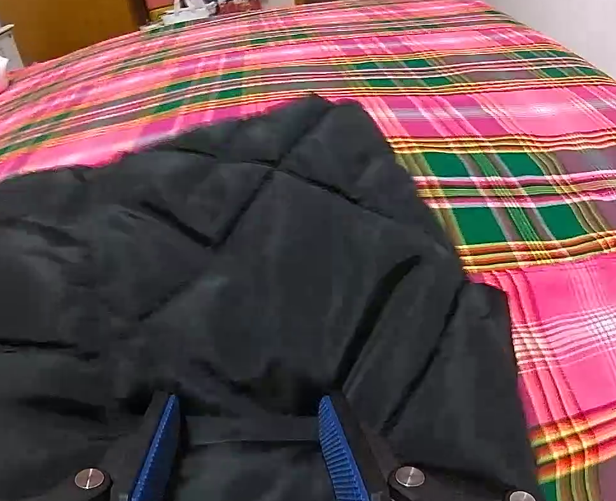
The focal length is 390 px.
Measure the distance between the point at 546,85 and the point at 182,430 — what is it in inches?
21.51

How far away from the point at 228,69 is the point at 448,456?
0.563m

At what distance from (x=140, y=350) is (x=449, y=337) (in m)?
0.109

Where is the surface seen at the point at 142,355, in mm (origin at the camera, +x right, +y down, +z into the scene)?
(-55, 34, 118)

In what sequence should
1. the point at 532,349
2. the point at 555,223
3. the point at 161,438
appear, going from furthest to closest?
the point at 555,223 → the point at 532,349 → the point at 161,438

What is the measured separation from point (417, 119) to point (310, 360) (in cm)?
32.2

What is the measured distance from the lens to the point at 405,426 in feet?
0.374

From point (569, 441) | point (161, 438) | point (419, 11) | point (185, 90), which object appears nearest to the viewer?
point (161, 438)

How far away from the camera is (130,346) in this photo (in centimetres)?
12.0

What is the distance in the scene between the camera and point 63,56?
0.891 meters

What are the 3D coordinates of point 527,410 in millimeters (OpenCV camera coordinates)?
(114, 75, 163)

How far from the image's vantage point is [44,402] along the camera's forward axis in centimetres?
10.0

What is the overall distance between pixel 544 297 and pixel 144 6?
248.0 centimetres

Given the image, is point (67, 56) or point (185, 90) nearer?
point (185, 90)

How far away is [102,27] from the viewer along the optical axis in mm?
1698

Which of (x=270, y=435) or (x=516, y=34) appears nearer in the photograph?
(x=270, y=435)

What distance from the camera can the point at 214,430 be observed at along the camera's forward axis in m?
0.107

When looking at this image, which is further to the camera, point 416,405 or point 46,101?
point 46,101

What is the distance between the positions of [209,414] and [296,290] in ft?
0.166

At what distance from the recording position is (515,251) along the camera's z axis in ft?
0.786

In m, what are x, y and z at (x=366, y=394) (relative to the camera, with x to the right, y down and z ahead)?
(0.020, 0.045, 0.119)

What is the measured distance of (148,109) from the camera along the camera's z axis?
0.453 metres

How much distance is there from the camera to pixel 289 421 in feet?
0.370
